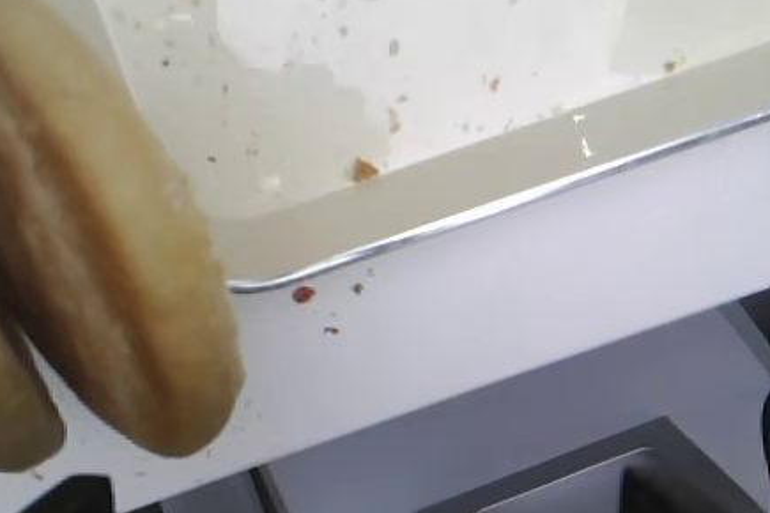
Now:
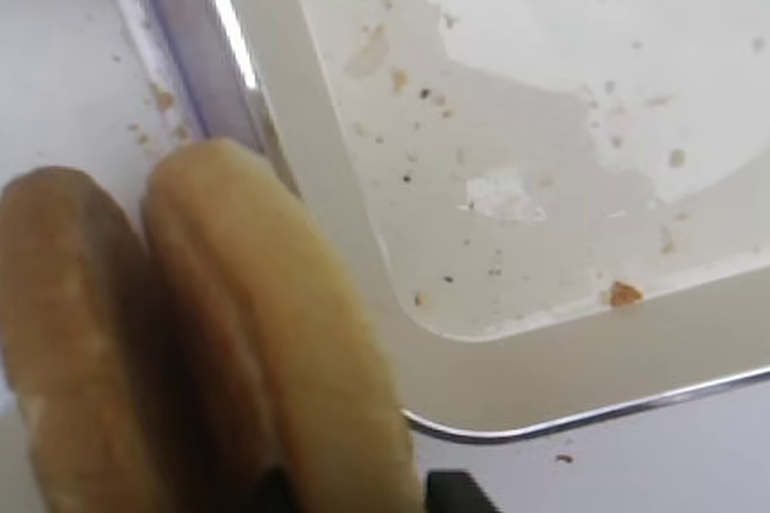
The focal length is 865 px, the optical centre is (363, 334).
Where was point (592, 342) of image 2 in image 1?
[339, 209]
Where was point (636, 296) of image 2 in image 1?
[373, 171]
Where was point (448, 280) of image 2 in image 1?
[212, 160]
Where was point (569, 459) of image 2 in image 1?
[334, 330]
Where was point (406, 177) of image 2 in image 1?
[165, 62]
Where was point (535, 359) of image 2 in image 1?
[292, 226]
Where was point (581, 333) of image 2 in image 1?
[331, 204]
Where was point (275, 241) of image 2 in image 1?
[17, 28]
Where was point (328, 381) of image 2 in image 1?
[66, 130]
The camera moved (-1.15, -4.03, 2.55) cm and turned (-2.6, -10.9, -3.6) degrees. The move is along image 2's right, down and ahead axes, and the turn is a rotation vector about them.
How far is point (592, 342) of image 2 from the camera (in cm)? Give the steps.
Same point in image 1: (339, 209)
Lens distortion: small
Corrected for the turn = (339, 209) rotated by (2.6, 10.9, 3.6) degrees = (515, 170)
Shift in y = 170 - 342 = -172 px
Pixels from centre = 170 - 334 = -164 px
Depth = (focal length * move down - pixels from centre * move ahead) / shift = (865 * (-4.03) - (-164) * 2.55) / (-172) = (-3485.95 - (-418.2)) / (-172) = -3067.75 / (-172) = 17.8 cm
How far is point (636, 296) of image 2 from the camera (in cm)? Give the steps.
Same point in image 1: (373, 171)
Lens distortion: small
Corrected for the turn = (373, 171) rotated by (2.6, 10.9, 3.6) degrees = (553, 132)
Shift in y = 132 - 296 = -164 px
Pixels from centre = 132 - 334 = -202 px
Depth = (focal length * move down - pixels from centre * move ahead) / shift = (865 * (-4.03) - (-202) * 2.55) / (-164) = (-3485.95 - (-515.1)) / (-164) = -2970.85 / (-164) = 18.1 cm
